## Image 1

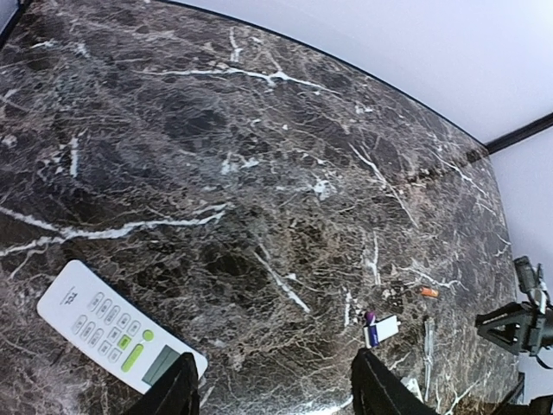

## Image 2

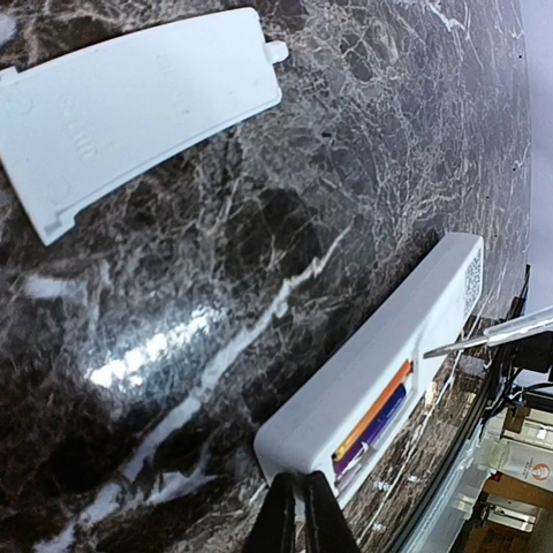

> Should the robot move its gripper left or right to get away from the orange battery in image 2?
left
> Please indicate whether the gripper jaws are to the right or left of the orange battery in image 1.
left
